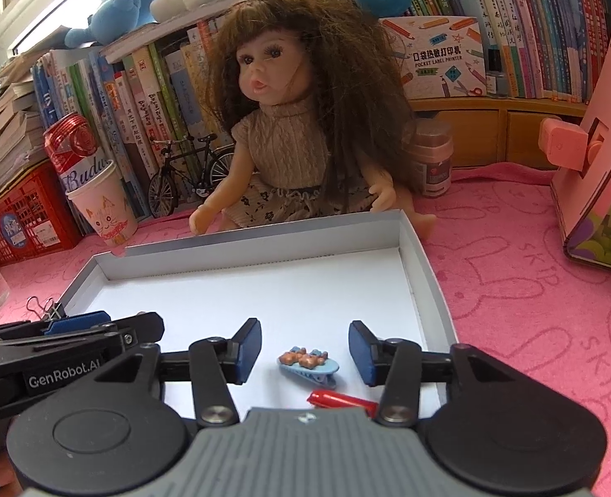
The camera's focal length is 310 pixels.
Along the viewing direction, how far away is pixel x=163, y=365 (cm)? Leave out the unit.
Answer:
8.0
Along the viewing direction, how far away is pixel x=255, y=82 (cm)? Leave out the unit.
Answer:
22.3
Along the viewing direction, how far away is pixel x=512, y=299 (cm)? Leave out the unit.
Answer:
17.4
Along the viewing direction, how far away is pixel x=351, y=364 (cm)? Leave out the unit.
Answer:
16.5
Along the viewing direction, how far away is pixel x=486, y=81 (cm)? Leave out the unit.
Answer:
27.2
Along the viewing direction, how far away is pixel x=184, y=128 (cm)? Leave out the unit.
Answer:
36.9
